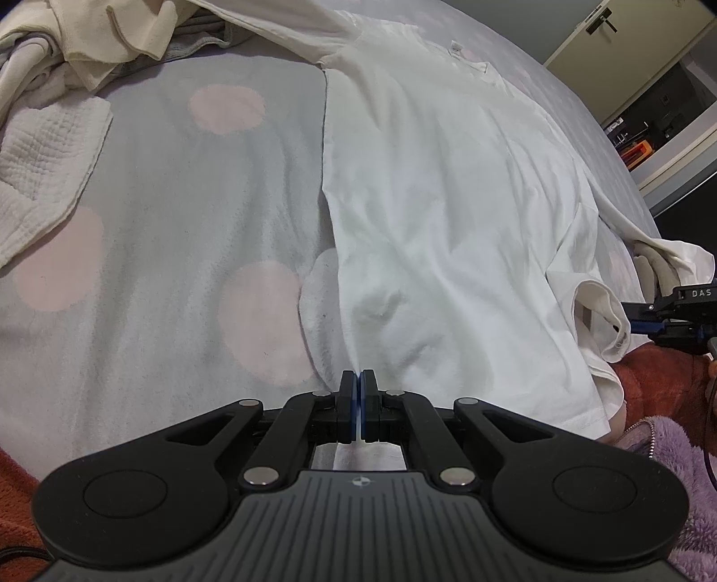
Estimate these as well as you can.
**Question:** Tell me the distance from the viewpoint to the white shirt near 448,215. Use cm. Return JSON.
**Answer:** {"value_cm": 26.7}

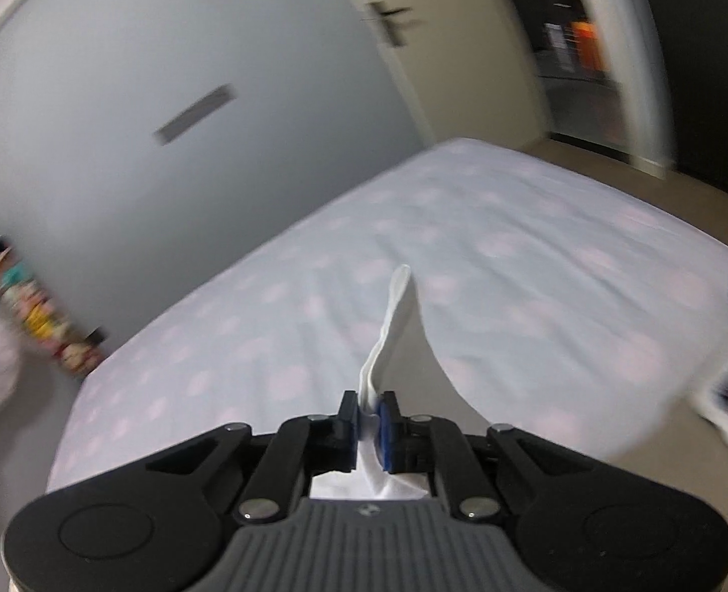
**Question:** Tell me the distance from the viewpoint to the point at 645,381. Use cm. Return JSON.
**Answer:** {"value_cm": 34.6}

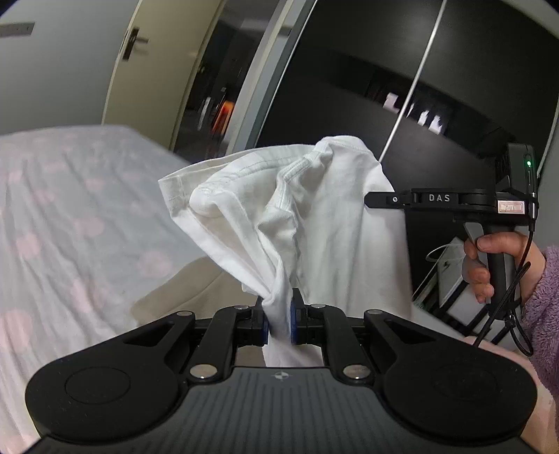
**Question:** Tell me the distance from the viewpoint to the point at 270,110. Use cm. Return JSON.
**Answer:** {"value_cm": 168.4}

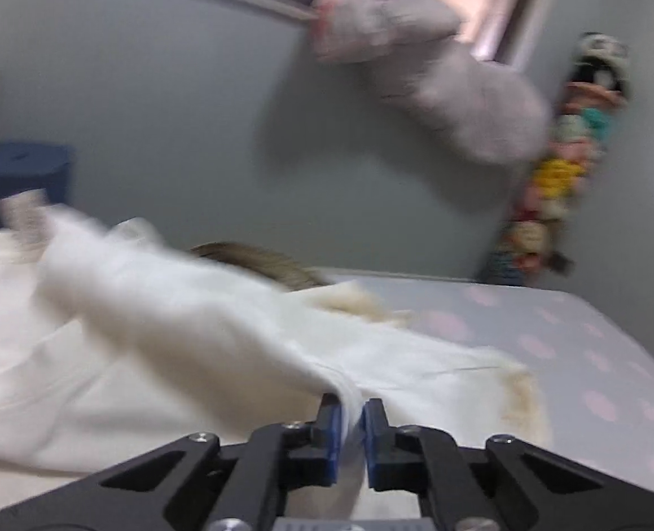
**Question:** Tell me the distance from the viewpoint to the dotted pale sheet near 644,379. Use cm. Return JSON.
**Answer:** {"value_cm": 64.3}

